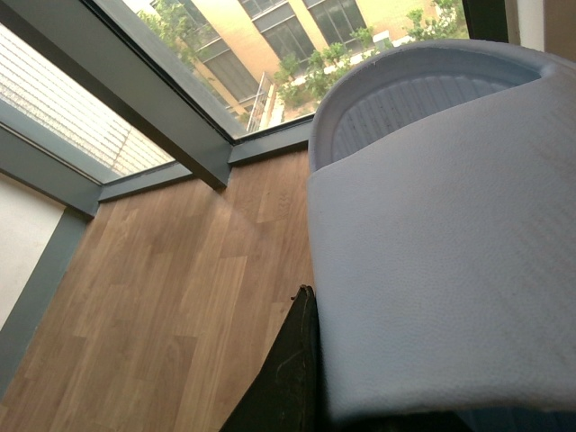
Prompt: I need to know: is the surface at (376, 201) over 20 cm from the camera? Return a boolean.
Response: false

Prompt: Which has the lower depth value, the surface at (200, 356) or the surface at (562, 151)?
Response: the surface at (562, 151)

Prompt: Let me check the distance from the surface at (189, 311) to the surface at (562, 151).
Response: 101.9 cm

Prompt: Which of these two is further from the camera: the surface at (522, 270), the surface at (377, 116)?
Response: the surface at (377, 116)

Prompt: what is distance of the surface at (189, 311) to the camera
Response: 99.8 cm

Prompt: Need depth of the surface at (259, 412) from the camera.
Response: 5.8 cm

